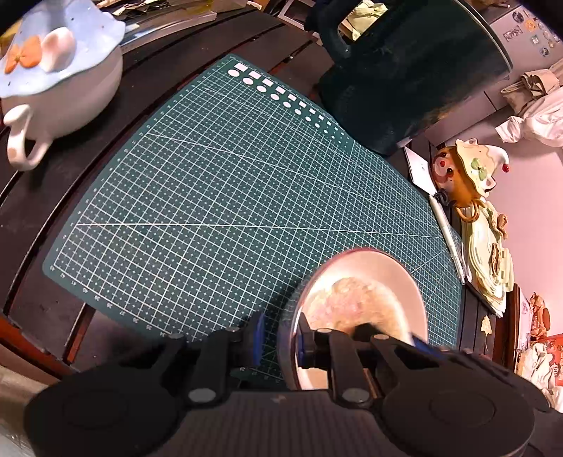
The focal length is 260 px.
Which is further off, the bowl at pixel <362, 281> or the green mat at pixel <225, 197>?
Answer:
the green mat
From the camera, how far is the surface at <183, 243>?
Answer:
17.3 cm
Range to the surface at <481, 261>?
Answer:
35.5 cm
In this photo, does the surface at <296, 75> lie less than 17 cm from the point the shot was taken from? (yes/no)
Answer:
no
